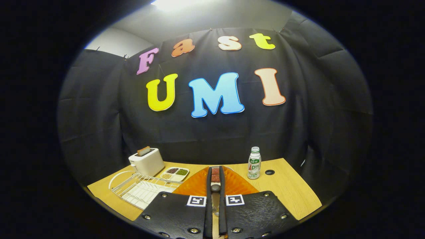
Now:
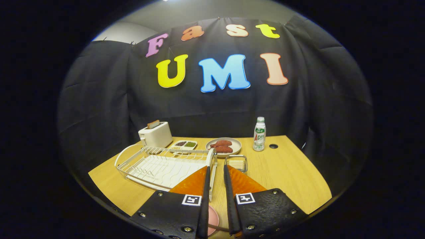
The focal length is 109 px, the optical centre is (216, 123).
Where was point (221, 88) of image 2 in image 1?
[213, 112]
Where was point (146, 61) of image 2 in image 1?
[137, 79]
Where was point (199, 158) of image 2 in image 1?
hidden
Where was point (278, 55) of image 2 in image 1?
[274, 70]
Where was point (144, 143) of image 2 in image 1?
[135, 169]
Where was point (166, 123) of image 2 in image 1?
[156, 150]
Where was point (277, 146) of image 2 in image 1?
[273, 171]
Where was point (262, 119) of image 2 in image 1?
[257, 149]
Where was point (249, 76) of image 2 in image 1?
[243, 97]
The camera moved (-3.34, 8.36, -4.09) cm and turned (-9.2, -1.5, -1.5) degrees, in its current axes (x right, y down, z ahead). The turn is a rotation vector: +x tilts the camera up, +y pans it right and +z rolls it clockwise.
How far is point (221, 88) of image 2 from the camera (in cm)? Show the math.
In image 1: (213, 112)
Lens distortion: too large to triangulate
Estimated depth ≈ 67.7 cm
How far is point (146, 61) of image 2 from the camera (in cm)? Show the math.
In image 1: (137, 79)
Lens distortion: too large to triangulate
Estimated depth ≈ 71.2 cm
